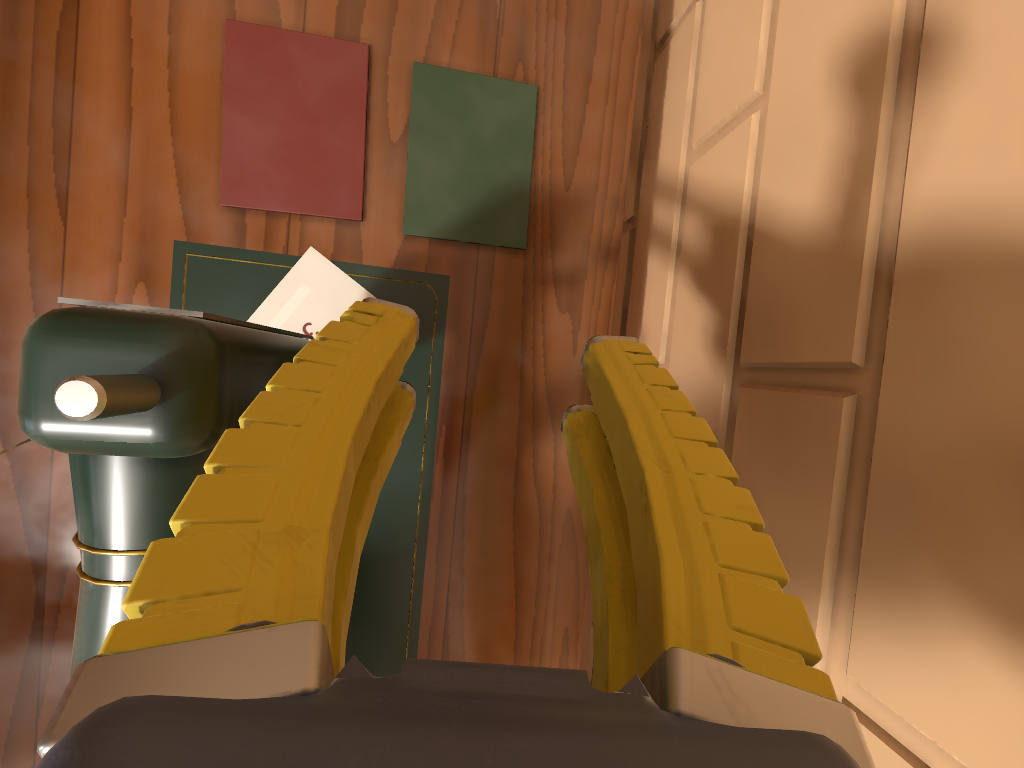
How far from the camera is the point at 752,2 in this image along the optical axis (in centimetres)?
27.4

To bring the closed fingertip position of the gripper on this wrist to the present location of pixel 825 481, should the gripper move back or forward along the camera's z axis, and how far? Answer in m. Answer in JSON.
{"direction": "forward", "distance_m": 0.048}

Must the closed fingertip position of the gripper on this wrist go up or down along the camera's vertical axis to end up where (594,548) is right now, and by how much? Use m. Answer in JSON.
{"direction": "down", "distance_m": 0.046}

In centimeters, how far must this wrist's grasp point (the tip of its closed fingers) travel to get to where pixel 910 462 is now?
16.5

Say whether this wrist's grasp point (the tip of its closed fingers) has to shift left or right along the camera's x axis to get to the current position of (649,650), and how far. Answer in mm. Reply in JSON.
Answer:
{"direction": "right", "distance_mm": 27}

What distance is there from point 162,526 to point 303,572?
0.337ft

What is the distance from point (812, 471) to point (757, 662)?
0.594ft

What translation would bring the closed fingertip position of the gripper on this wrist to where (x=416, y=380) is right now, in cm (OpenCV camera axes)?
(-6.4, -0.2, 15.5)

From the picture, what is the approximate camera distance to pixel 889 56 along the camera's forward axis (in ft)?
0.600

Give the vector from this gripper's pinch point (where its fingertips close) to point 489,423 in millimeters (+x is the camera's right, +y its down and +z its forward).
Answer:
(-11, 31, 166)

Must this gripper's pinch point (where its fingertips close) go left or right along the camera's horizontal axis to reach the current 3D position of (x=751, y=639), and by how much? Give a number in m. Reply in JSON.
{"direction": "right", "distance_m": 0.042}

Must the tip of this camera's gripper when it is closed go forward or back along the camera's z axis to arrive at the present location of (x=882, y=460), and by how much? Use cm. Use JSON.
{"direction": "forward", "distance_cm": 2.5}

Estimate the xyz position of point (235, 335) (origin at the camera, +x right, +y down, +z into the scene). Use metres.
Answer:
(-0.090, -0.016, 0.134)

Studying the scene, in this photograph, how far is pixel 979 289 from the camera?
146 millimetres

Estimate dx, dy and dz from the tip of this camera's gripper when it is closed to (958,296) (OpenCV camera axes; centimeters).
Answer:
(16.9, -3.1, 0.5)

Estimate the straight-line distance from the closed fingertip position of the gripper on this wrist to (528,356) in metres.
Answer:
0.171

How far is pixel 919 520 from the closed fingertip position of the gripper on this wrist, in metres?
0.169

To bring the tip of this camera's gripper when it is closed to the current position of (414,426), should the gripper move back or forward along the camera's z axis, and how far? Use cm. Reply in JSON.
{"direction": "forward", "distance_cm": 15.6}

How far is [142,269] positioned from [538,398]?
0.915 ft

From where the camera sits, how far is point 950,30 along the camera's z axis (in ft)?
0.529
